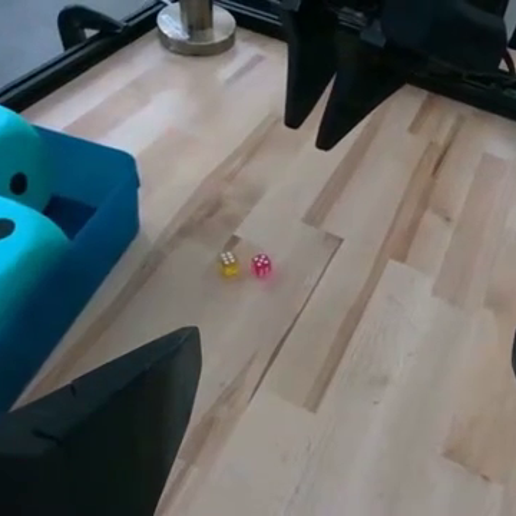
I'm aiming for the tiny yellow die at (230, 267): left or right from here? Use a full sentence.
To bring the tool in line with the tiny yellow die at (230, 267), nudge it left.
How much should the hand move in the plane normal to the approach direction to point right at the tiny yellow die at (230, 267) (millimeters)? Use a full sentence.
In the tool frame, pointing the fingers straight at the tiny yellow die at (230, 267) calls for a shift of 82 mm to the left and 77 mm down.
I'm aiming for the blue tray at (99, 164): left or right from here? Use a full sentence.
To bring the tool in line with the blue tray at (99, 164), nudge it left.
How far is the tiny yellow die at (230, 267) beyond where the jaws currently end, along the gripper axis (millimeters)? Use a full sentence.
The remaining forward travel before the fingers are even with the tiny yellow die at (230, 267) is 256 mm.
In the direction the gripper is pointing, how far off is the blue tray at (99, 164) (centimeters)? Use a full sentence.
In the pointing direction, the distance still to close between the jaws and the blue tray at (99, 164) is 27.5 cm.
